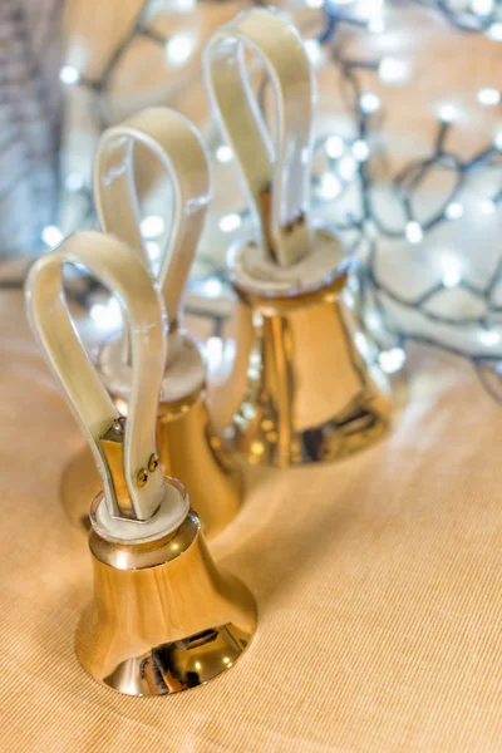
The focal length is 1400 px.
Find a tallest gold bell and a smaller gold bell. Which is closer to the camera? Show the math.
Tallest gold bell: at (306, 379), depth ≈ 70.8 cm
Smaller gold bell: at (136, 503), depth ≈ 56.7 cm
Depths: 56.7 < 70.8
Answer: smaller gold bell
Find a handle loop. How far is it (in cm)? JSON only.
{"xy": [84, 373], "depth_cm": 55.9}
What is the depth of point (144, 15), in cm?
80.9
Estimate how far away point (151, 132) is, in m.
0.594
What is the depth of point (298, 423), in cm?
71.5
